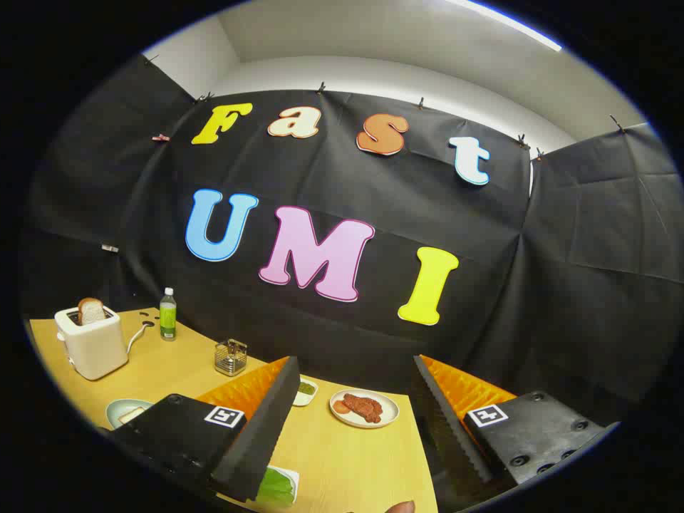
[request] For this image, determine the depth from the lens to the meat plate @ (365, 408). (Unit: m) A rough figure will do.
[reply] 0.49 metres.
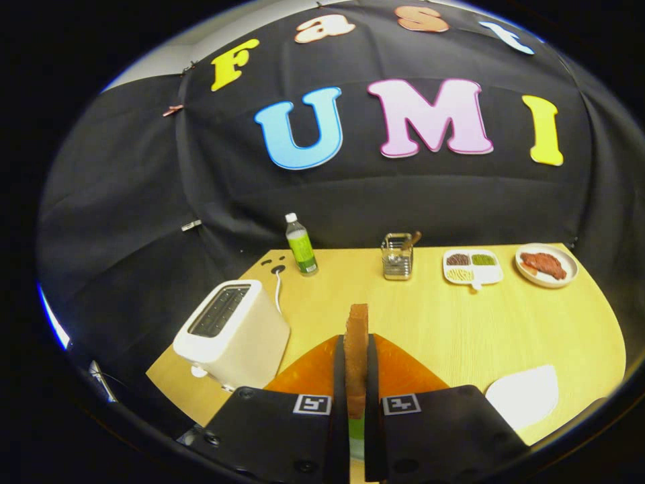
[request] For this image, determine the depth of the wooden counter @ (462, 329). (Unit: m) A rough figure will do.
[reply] 0.33 metres.
